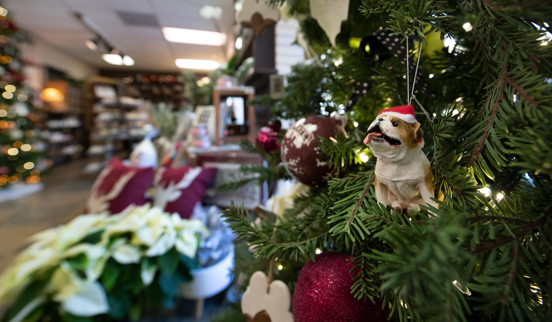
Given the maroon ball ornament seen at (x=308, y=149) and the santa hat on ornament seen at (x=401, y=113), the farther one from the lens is the maroon ball ornament.
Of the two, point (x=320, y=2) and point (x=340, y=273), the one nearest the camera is point (x=340, y=273).
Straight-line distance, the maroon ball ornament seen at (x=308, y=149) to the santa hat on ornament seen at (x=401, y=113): 14.5 cm.
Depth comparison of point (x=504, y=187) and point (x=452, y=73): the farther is point (x=452, y=73).
